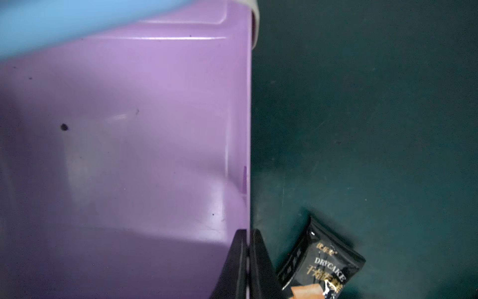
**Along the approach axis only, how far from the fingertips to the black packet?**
1.5 centimeters

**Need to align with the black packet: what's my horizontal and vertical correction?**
right 6.1 centimeters, down 4.3 centimeters

